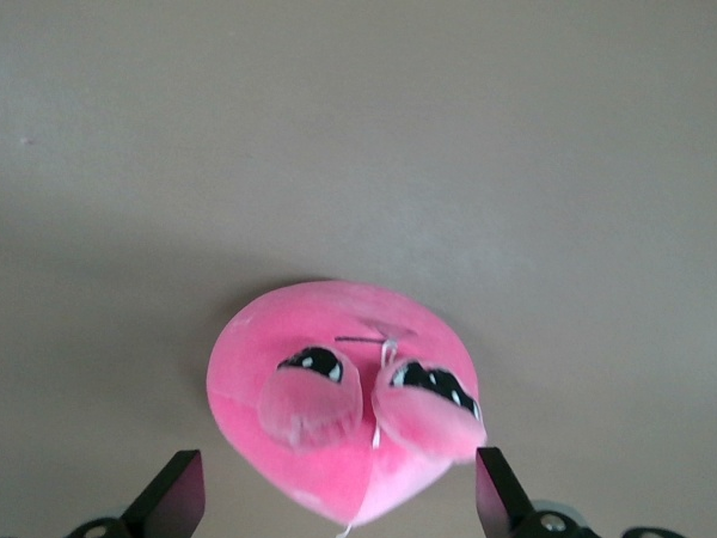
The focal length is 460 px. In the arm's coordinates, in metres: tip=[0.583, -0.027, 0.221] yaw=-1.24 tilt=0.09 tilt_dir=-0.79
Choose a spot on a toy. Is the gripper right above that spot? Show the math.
Toy: at (342, 387)
Going straight down, the gripper lands at: (338, 421)
Offset right in the image: about 0.002 m
Offset up in the image: about 0.013 m
Image right, in the arm's axes = (cos(yaw), sin(yaw)) = (cos(-1.24), sin(-1.24)) = (0.325, -0.946)
Image up, in the arm's axes = (-sin(yaw), cos(yaw)) = (0.946, 0.325)
Move = offset right * image right + offset up * image up = 0.002 * (0.325, -0.946) + 0.013 * (0.946, 0.325) = (0.013, 0.002) m
New position = tip + move = (0.583, -0.027) + (0.013, 0.002) = (0.596, -0.025) m
Length of the move = sqrt(0.013^2 + 0.002^2) = 0.013 m
Lined up (within 0.02 m)? 0.013 < 0.02, so yes
